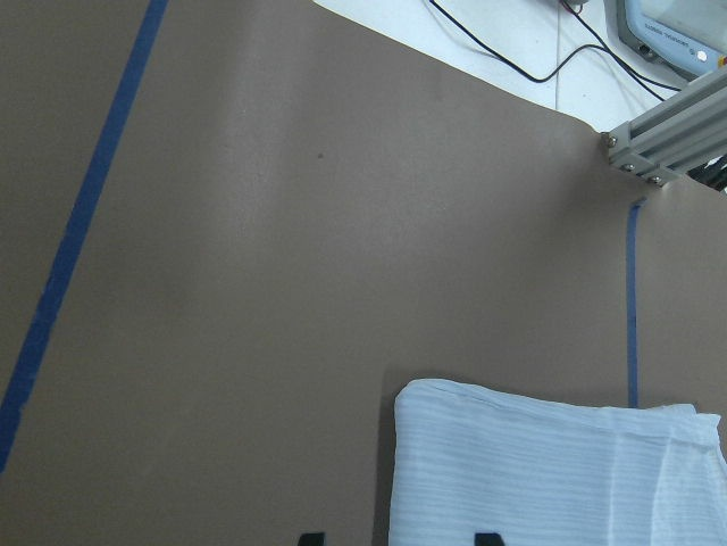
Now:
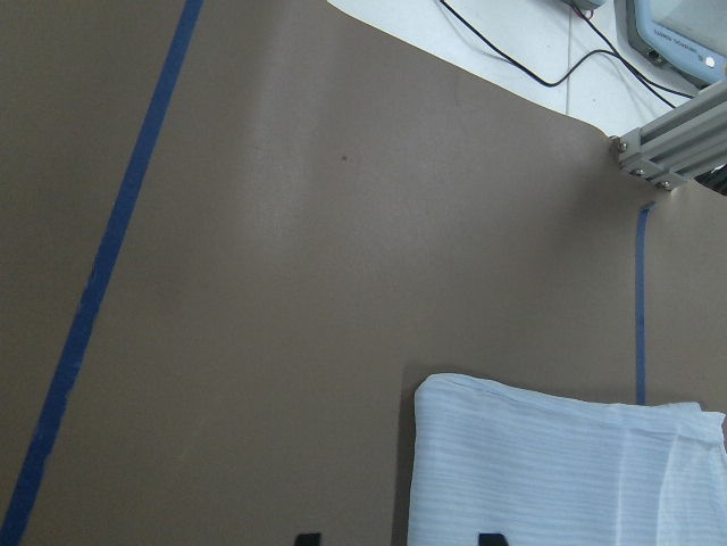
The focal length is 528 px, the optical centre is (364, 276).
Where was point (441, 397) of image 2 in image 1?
[422, 404]
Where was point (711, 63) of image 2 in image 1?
[703, 56]
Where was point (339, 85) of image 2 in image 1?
[314, 81]
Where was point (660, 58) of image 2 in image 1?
[651, 52]
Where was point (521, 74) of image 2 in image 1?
[509, 70]
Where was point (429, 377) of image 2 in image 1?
[410, 382]
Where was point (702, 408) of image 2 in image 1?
[697, 410]
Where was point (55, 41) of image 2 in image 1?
[11, 37]
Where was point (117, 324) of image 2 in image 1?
[76, 333]
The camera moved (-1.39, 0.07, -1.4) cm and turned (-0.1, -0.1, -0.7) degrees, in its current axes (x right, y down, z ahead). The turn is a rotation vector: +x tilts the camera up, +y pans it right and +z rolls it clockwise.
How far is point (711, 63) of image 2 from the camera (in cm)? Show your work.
Match in image 1: (703, 56)
Lens distortion: small
With the camera's turn undone = (703, 56) rotated by (0.1, 0.1, 0.7) degrees = (707, 59)
Parallax in x = 707 - 711 = -4 px, too small to triangulate
Estimated depth ≈ 72.2 cm
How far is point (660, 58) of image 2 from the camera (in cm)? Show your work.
Match in image 1: (651, 52)
Lens distortion: small
With the camera's turn undone = (651, 52) rotated by (0.1, 0.1, 0.7) degrees = (655, 54)
Parallax in x = 655 - 660 = -5 px, too small to triangulate
Estimated depth ≈ 70.5 cm
